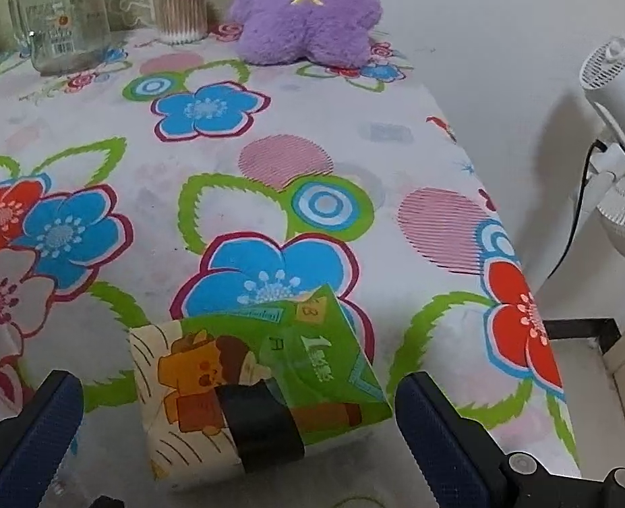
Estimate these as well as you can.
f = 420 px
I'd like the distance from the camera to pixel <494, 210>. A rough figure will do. 23 cm
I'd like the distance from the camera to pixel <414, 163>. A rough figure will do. 25 cm
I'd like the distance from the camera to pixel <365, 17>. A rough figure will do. 33 cm
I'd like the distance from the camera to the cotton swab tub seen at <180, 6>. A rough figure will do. 35 cm
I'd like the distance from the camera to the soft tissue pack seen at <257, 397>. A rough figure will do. 11 cm
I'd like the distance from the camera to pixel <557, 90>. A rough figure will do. 51 cm
